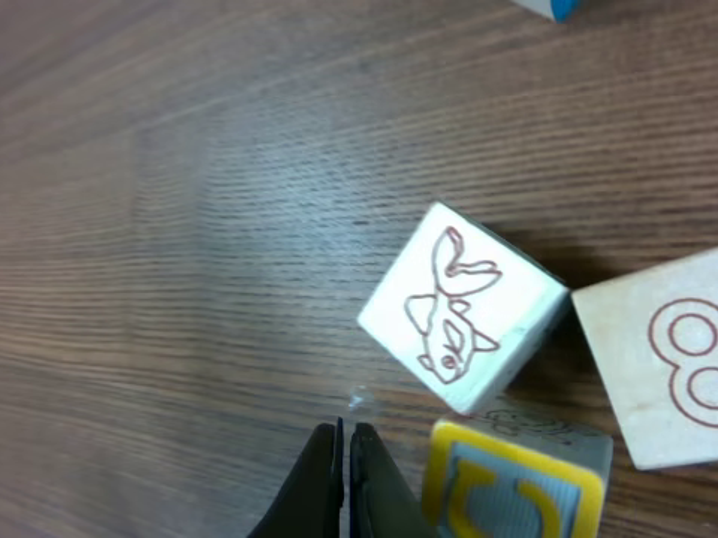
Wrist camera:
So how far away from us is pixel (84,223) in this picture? 20.3 centimetres.
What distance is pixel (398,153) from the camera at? 13.2 centimetres.
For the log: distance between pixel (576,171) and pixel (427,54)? 5.1 centimetres.
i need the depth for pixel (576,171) 11.0 centimetres.
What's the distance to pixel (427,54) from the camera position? 13.0 centimetres.
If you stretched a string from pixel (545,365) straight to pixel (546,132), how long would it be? 5.4 centimetres.
